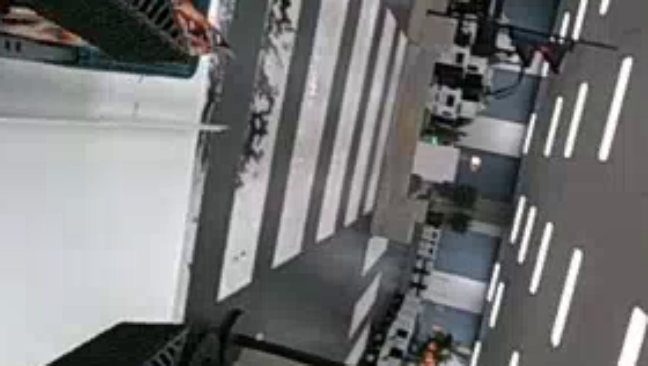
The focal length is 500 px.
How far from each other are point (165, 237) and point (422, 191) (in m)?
9.553

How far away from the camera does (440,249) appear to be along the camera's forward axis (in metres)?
15.270

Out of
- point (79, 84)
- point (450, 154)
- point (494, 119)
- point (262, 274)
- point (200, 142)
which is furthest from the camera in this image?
point (494, 119)

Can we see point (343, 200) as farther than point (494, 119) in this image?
No

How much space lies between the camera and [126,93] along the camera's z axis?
567 millimetres

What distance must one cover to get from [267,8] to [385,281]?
26.271 ft

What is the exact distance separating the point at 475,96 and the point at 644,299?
6448 millimetres

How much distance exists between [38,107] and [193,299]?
7.002 ft

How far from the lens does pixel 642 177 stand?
4422 millimetres

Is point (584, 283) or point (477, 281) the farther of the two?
point (477, 281)

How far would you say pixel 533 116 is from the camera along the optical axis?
46.418ft

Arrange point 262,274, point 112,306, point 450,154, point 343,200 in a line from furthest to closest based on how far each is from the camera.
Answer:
point 450,154, point 343,200, point 262,274, point 112,306

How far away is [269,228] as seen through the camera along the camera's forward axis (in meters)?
3.217

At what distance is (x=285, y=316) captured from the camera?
3978 mm

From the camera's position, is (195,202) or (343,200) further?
(343,200)

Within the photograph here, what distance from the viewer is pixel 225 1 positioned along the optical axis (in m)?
2.141

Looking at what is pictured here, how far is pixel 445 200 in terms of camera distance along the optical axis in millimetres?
15158

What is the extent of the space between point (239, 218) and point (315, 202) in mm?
1340

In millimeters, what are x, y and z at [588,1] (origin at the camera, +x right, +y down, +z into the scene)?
(5062, -3478, 9176)

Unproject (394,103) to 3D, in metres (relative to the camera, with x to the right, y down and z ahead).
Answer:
(0.911, -1.014, 6.351)

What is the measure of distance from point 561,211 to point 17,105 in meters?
8.203

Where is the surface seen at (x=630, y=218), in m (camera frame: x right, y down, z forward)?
(2.904, 0.339, 4.485)

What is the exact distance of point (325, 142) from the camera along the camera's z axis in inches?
154.04
